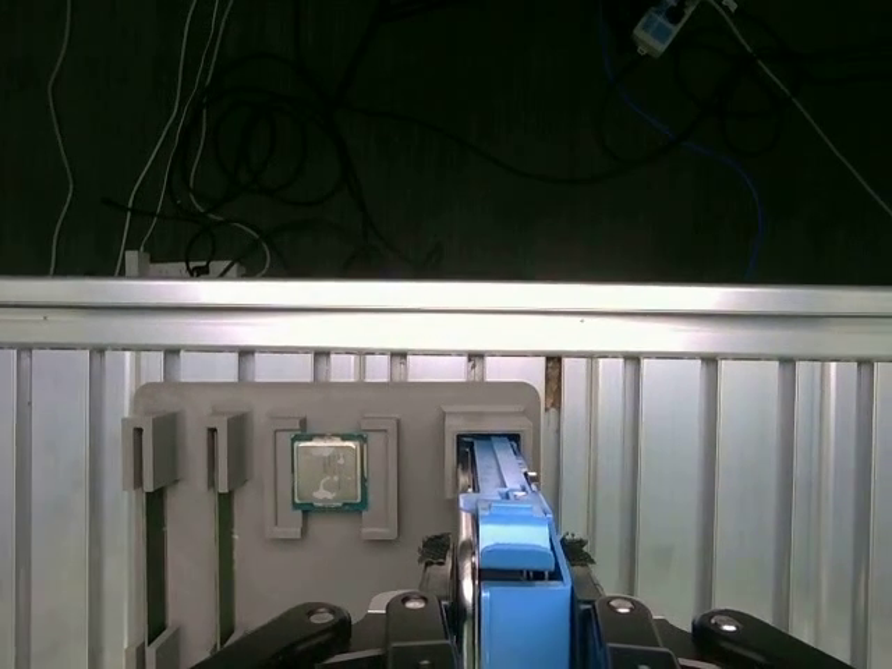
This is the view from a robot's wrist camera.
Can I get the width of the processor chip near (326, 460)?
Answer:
0.035 m
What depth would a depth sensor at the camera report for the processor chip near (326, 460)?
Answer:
0.266 m
